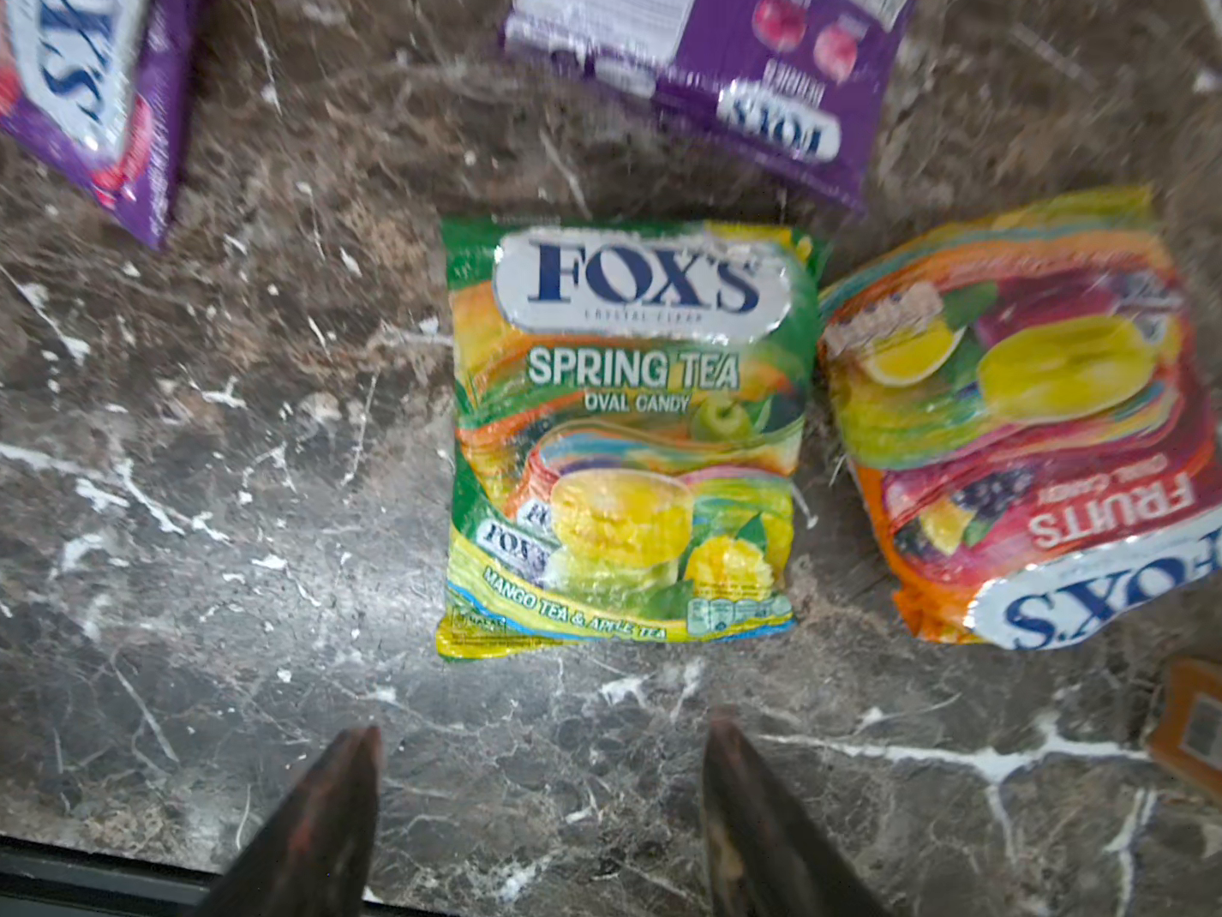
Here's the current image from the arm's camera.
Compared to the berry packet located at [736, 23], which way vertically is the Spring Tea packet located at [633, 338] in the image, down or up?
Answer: down
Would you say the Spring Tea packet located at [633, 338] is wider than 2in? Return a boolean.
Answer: True
